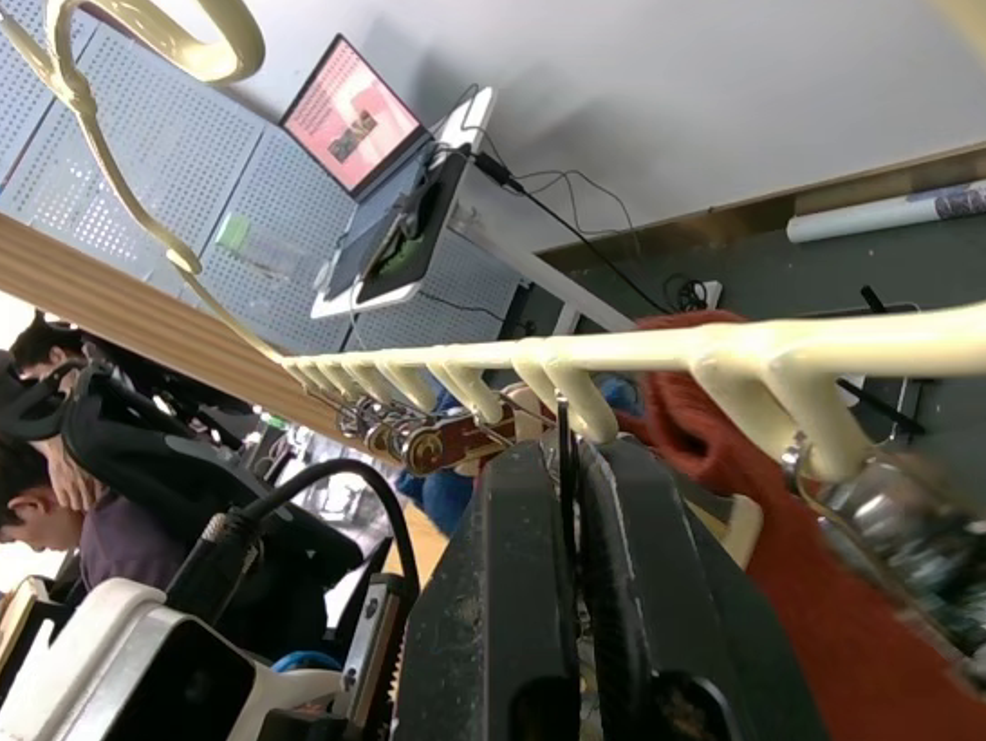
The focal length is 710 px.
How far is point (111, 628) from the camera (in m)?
0.166
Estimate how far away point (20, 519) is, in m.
1.296
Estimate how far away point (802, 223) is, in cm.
130.8
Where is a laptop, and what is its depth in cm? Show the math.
Pixel: (356, 116)
Endpoints: (308, 77), (393, 162)
Apparent size = √((393 − 308)² + (162 − 77)²) = 120 px
True size ≈ 23.4 cm
Depth = focal length × true size ÷ apparent size = 710 × 23.4 ÷ 120 = 138.4 cm
